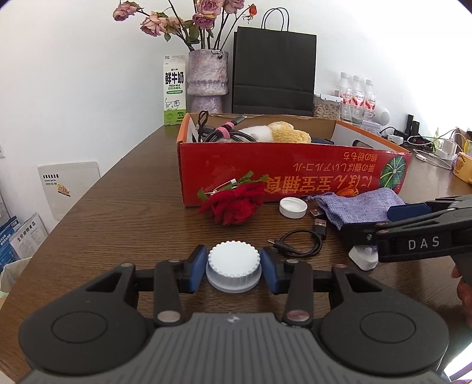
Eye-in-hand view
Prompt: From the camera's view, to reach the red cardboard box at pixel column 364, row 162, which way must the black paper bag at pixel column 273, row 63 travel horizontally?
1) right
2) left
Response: 1

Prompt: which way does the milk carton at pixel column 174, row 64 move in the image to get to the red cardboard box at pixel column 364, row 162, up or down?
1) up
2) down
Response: 2

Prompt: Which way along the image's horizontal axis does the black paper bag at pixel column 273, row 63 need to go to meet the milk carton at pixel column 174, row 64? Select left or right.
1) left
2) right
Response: 1

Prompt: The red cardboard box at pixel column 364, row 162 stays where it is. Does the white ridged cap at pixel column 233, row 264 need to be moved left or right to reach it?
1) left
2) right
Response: 2

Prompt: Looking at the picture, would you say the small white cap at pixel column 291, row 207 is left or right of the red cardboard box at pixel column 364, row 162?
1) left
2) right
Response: 1

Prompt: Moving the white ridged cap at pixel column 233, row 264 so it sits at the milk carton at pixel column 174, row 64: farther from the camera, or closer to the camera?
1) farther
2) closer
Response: 1

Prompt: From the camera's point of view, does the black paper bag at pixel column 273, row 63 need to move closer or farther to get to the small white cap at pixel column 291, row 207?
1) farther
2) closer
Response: 2

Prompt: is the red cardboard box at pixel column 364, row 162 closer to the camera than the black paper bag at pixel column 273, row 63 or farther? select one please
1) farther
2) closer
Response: 2

